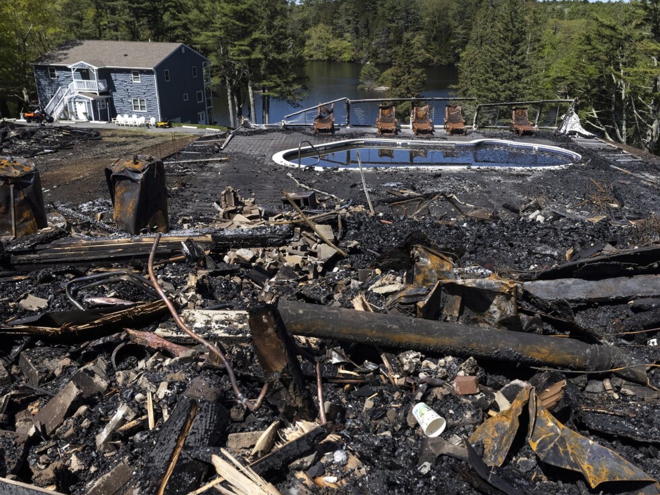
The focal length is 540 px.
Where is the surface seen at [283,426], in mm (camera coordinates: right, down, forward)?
(-345, 1375, 4115)

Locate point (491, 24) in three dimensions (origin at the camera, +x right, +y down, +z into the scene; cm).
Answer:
(1615, -2213, 5304)

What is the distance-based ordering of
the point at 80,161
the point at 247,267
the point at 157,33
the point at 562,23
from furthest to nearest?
the point at 562,23 → the point at 157,33 → the point at 80,161 → the point at 247,267

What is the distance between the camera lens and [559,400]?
4.13m

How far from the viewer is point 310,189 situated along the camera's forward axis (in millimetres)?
13316

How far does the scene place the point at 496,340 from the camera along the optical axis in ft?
15.3

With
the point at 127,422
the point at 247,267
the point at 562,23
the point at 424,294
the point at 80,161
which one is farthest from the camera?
the point at 562,23

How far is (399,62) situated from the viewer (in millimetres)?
54314

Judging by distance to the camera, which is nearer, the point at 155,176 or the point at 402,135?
the point at 155,176

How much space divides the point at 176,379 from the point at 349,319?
154 cm

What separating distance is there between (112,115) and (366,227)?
34.9 m

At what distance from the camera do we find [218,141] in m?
19.6

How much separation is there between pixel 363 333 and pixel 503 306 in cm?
153

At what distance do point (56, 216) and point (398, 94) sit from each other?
159 feet

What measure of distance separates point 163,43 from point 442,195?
112 ft

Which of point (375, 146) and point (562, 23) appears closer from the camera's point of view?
point (375, 146)

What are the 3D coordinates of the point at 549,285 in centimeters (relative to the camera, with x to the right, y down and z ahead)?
(261, 45, 608)

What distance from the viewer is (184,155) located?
1741cm

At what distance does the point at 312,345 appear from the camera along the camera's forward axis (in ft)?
17.1

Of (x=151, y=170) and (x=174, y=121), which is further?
(x=174, y=121)

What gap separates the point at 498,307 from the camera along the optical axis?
5.26 metres

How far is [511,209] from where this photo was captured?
11.3 m

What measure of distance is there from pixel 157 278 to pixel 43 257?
155 centimetres
